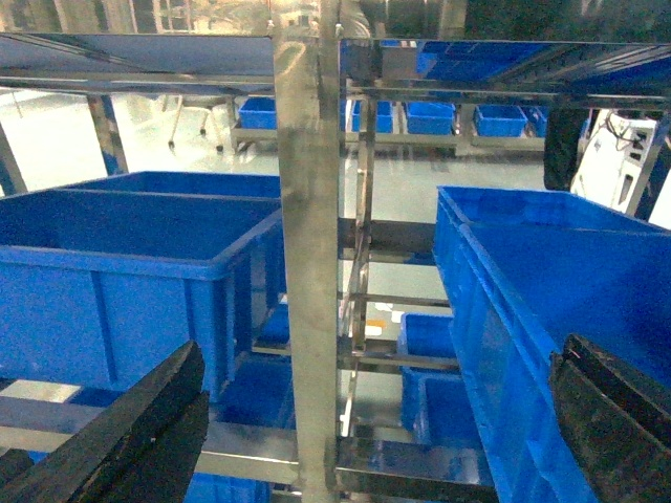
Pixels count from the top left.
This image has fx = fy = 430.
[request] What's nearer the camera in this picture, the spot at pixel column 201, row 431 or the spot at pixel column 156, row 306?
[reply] The spot at pixel column 201, row 431.
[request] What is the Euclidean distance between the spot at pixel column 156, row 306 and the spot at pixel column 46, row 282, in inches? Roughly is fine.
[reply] 5 inches or so.
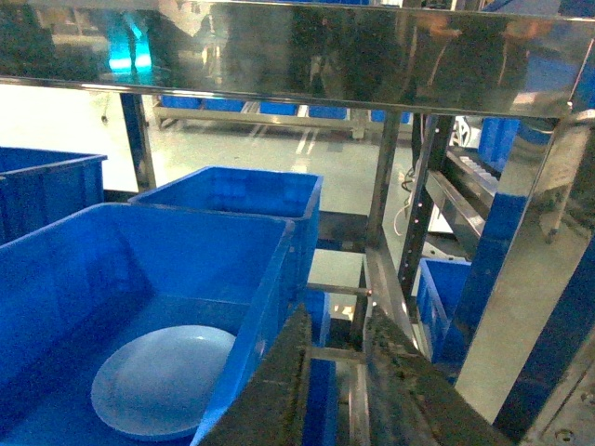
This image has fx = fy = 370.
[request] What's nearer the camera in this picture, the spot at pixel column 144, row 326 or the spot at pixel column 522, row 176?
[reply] The spot at pixel column 522, row 176.
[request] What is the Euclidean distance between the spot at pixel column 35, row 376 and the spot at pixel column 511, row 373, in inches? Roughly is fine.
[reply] 21 inches or so.
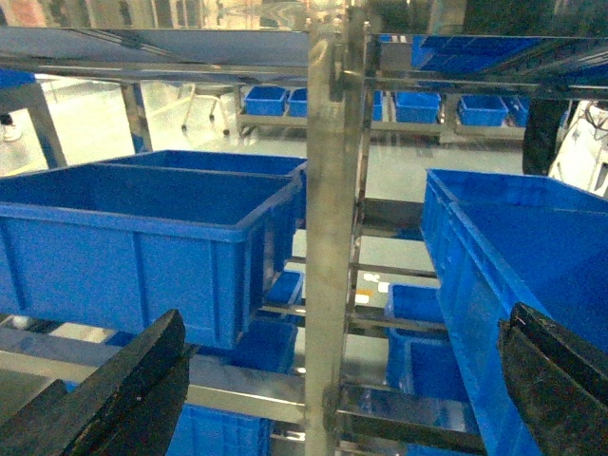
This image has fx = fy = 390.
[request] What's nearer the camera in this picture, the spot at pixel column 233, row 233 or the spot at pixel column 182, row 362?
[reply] The spot at pixel column 182, row 362.
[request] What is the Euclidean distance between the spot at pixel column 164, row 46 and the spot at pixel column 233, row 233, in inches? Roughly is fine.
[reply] 8 inches or so.
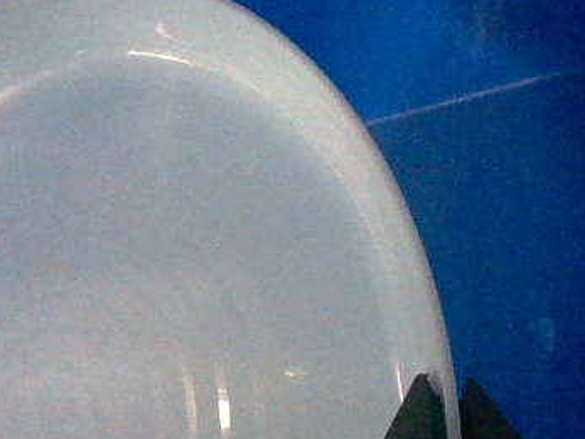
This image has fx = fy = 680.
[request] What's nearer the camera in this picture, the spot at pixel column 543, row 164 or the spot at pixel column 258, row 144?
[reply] The spot at pixel column 258, row 144.
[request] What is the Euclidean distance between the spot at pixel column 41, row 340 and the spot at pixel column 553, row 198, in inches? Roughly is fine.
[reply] 11 inches or so.
